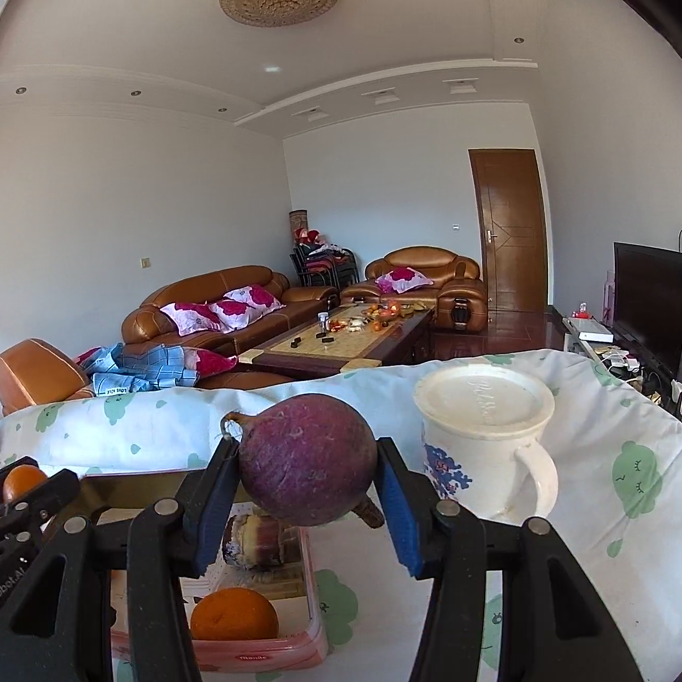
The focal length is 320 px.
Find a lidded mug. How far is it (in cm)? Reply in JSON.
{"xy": [485, 446], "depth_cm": 15.6}
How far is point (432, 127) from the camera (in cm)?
311.0
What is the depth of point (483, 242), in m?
3.409
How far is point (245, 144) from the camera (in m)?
3.519
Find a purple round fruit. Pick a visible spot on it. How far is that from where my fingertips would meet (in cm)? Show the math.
Where the fingertips would meet: at (306, 450), depth ≈ 12.9 cm
Purple round fruit: at (306, 462), depth ≈ 9.1 cm
Ahead = object depth - fingertip depth = 9.1 - 12.9 = -3.8 cm
Right of the fingertips ≈ 0.0 cm
Down from the fingertips ≈ -0.7 cm
Total distance = sqrt(ahead^2 + right^2 + down^2) = sqrt((-3.8)^2 + 0.0^2 + (-0.7)^2) = 3.9 cm
